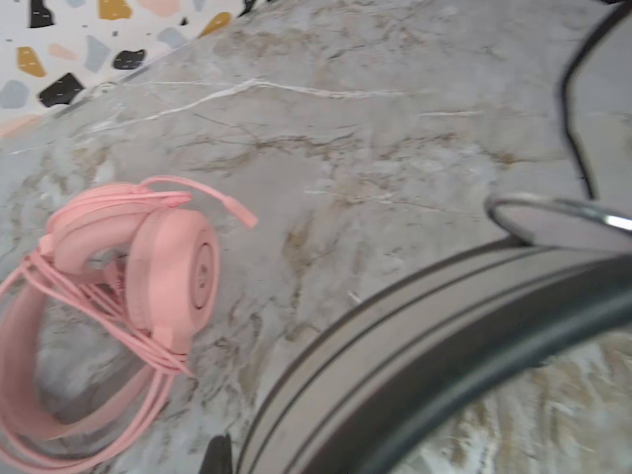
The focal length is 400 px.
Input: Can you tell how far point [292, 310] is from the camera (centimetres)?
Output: It's roughly 35.6 cm from the lens.
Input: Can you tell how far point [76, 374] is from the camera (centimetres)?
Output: It's roughly 31.9 cm from the lens.
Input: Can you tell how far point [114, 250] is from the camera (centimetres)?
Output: It's roughly 31.3 cm from the lens.
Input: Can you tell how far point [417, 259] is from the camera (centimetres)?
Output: It's roughly 38.4 cm from the lens.
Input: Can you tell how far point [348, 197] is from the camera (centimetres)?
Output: It's roughly 41.5 cm from the lens.
